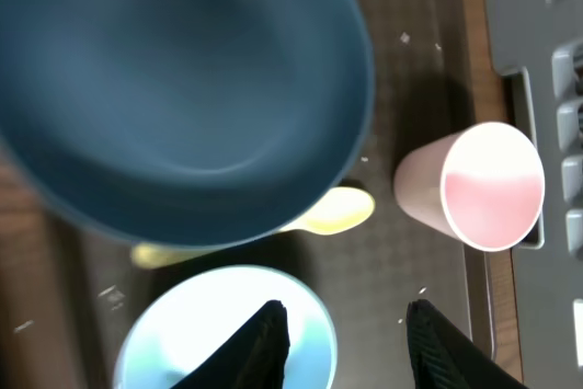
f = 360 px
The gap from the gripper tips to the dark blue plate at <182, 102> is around 7.7 in.
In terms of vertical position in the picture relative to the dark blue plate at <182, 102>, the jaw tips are further down.
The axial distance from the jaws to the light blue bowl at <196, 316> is 3.9 in.
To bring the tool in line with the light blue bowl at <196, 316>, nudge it left.
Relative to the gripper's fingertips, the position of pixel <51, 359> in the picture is lower.
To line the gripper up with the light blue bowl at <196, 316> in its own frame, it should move 3.7 in left and 4.0 in down.
